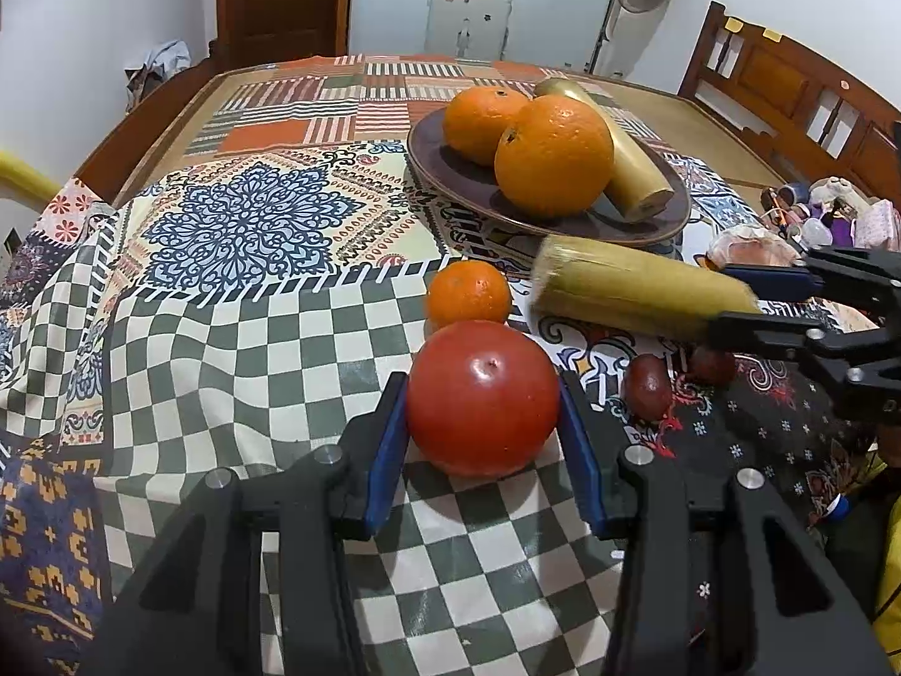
the red tomato at pixel (x=483, y=387) physical width: 4.2 cm
camera-to-brown plate at pixel (x=469, y=183) distance: 22.9 cm
